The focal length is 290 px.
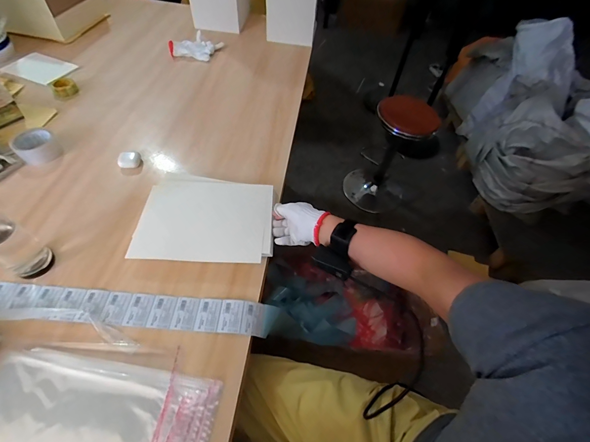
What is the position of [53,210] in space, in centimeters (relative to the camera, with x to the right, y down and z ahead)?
(-53.4, -2.2, 64.4)

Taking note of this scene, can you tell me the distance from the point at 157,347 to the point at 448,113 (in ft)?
8.603

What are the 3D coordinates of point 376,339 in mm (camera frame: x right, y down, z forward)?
(301, 438, 1071)

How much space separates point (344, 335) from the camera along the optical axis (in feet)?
3.177

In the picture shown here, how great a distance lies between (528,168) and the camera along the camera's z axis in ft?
4.840

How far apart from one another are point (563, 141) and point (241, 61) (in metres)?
1.547

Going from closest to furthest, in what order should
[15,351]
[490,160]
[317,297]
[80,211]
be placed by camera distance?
[15,351] < [80,211] < [317,297] < [490,160]

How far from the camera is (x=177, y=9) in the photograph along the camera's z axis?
128.2 centimetres

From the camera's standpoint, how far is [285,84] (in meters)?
1.021

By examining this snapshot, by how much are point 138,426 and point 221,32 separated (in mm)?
1299

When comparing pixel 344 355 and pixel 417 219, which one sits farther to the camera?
pixel 417 219

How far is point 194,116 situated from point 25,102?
19.87 inches

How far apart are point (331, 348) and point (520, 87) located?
6.287ft

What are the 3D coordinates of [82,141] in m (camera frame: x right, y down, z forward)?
(-0.563, -0.210, 0.769)

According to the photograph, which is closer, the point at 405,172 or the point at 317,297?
the point at 317,297

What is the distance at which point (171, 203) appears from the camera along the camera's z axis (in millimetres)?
623

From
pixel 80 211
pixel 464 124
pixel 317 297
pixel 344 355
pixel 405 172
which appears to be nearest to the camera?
pixel 80 211

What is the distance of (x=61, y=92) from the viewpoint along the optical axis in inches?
34.43

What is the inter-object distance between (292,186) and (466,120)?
4.360ft

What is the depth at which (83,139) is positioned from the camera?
0.774 metres

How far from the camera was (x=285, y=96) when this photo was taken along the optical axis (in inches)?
38.44

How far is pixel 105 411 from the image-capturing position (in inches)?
17.14

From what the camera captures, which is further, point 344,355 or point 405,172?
point 405,172
